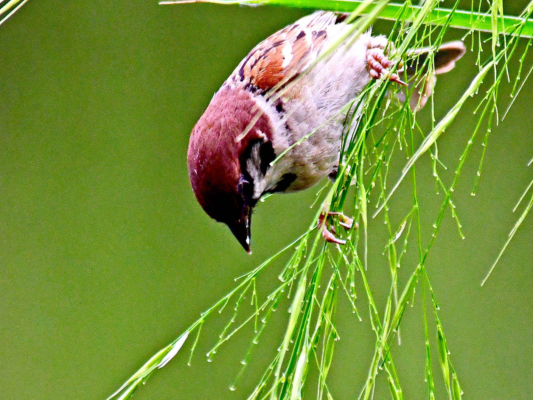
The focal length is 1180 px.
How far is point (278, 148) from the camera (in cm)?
25.5
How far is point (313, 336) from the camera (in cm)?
15.7
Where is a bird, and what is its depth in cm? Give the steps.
Position in the image: (292, 115)
Endpoints: (196, 194), (460, 42)
Apparent size = sqrt((460 - 196)**2 + (194 - 42)**2) = 305 px
Real size ~ 6.5 cm
Depth = focal length * real size / apparent size = 1180 * 6.5 / 305 = 25.1 cm
